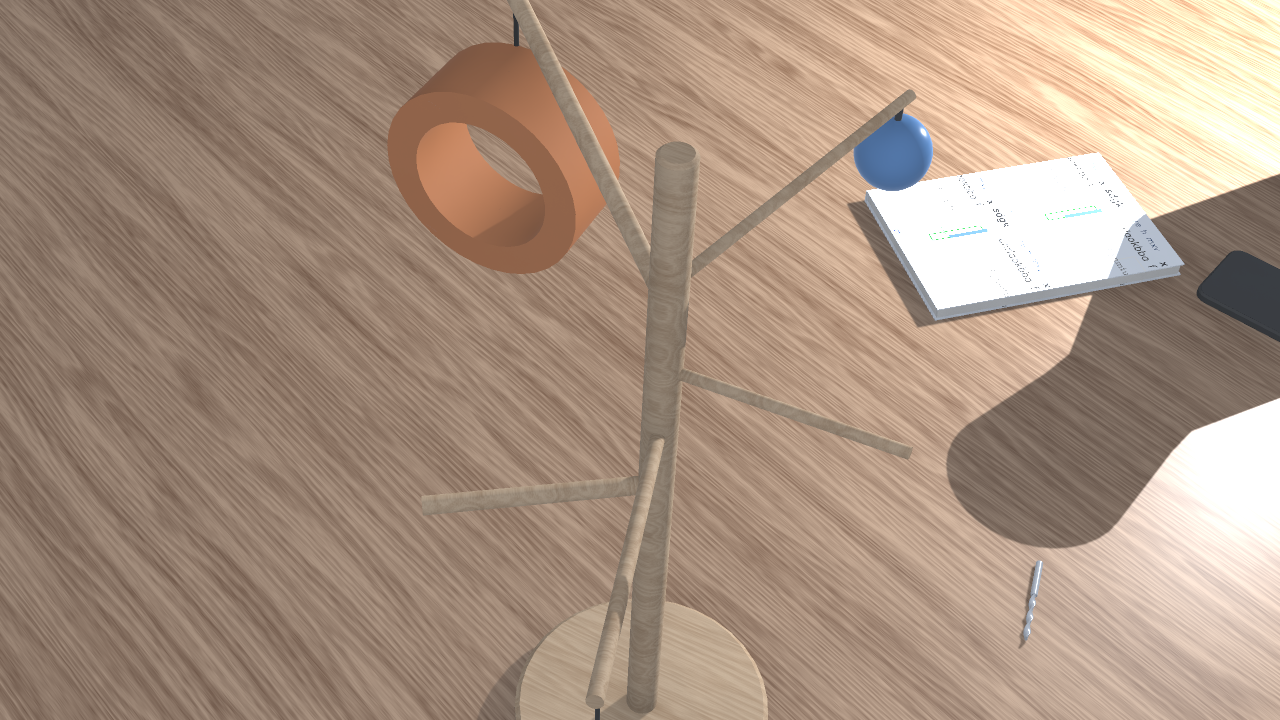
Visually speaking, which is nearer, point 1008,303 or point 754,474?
point 754,474

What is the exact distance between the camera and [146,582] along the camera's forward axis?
102.0 centimetres

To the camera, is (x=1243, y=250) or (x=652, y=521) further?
(x=1243, y=250)

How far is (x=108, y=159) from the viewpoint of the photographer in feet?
4.316

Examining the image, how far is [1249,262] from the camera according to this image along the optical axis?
49.71 inches

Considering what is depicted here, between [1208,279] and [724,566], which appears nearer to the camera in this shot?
[724,566]

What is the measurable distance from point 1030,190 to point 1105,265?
0.101 metres

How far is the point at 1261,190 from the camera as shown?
1340 mm

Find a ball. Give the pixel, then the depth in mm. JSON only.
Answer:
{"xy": [895, 154], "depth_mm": 776}

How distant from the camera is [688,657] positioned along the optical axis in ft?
3.208

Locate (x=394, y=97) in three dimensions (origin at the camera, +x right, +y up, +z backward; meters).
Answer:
(-0.217, 0.232, -1.388)

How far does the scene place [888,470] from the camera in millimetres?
1108

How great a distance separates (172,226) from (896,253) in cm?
58.3

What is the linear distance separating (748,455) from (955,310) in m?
0.223

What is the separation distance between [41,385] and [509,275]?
1.165 ft

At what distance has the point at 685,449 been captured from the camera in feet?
3.658

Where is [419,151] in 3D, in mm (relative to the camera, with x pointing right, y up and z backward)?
(-114, 107, -808)

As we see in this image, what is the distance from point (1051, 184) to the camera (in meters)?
1.317
